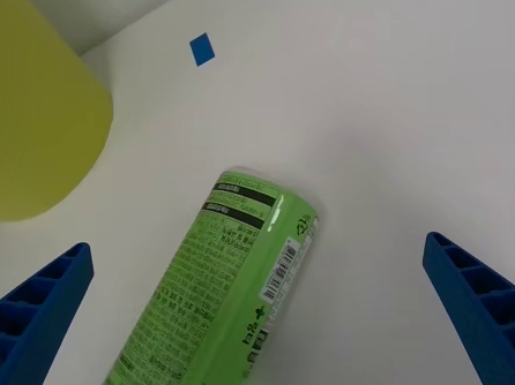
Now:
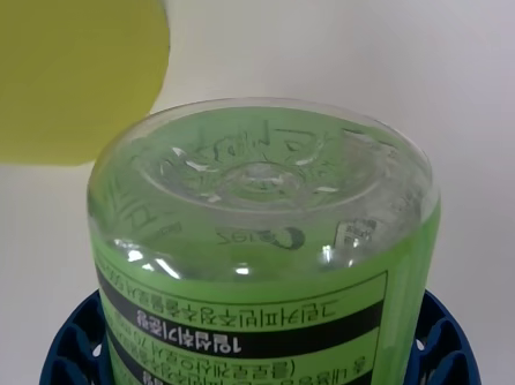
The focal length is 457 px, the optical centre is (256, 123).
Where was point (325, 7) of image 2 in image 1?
[218, 71]
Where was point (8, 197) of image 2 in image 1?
out of view
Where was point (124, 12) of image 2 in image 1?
[69, 81]
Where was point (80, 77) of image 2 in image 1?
[31, 119]
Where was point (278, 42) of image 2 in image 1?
[187, 99]
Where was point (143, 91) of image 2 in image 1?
[87, 145]
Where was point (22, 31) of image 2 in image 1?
out of view
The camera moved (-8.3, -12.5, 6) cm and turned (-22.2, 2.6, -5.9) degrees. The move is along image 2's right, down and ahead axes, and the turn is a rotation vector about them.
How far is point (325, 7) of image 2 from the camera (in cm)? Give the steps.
Same point in image 1: (218, 71)
Lens distortion: small
Corrected for the turn = (218, 71) rotated by (22.2, -2.6, 5.9) degrees = (207, -133)
Parallax in y = -133 - 7 = -140 px
Pixels from centre = -133 - 123 = -256 px
Depth = (focal length * move down - pixels from centre * move ahead) / parallax = (457 * (-12.5) - (-256) * 6) / (-140) = (-5712.5 - (-1536)) / (-140) = -4176.5 / (-140) = 29.8 cm
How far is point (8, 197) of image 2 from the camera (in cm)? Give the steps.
Same point in image 1: out of view, so can't triangulate
Depth by eye: about 34.1 cm
